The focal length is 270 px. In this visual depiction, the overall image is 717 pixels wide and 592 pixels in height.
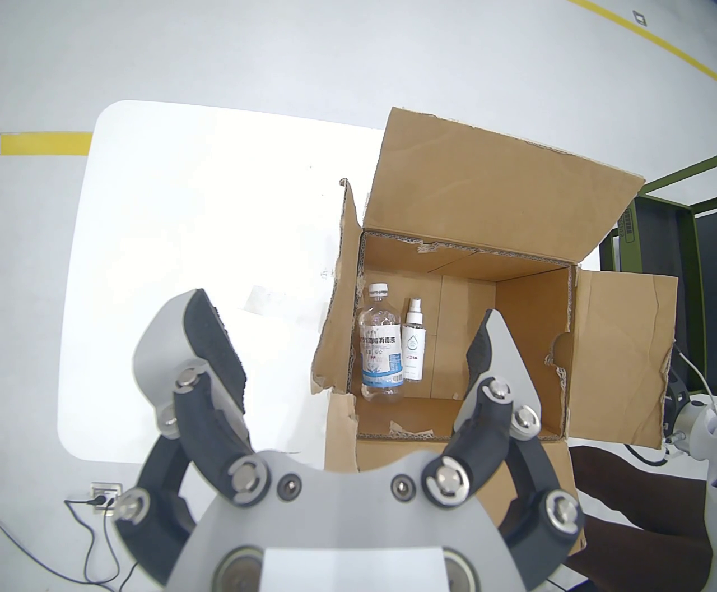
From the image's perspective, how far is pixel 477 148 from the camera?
246mm

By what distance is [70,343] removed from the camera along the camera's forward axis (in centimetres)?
38.8

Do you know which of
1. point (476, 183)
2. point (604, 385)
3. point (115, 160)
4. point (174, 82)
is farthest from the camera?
point (174, 82)

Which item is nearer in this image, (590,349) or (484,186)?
(484,186)

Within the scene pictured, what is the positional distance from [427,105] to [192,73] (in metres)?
1.027

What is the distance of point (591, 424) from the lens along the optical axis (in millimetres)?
332

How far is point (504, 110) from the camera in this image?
128.1 cm

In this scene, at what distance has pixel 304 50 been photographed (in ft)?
3.713

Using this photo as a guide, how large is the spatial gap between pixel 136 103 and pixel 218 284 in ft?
1.141

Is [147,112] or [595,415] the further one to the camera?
[147,112]

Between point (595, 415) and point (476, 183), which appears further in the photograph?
point (595, 415)

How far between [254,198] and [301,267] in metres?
0.142

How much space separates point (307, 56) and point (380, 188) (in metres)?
1.306

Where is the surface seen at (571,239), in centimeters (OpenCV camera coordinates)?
(27.7, -7.4, 32.2)

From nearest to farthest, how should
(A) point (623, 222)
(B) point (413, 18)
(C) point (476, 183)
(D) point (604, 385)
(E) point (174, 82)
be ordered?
(C) point (476, 183), (D) point (604, 385), (A) point (623, 222), (E) point (174, 82), (B) point (413, 18)

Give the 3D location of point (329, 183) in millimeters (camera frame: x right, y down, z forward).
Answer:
(-35, -206, 472)

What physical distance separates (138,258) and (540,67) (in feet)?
6.788

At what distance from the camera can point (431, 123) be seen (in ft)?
0.759

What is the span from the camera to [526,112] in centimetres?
130.5

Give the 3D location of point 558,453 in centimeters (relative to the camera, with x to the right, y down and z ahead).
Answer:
(26.4, 19.6, 32.1)

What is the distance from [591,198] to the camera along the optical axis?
0.927ft

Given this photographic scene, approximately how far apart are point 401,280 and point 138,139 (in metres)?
0.505

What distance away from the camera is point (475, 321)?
1.609 ft
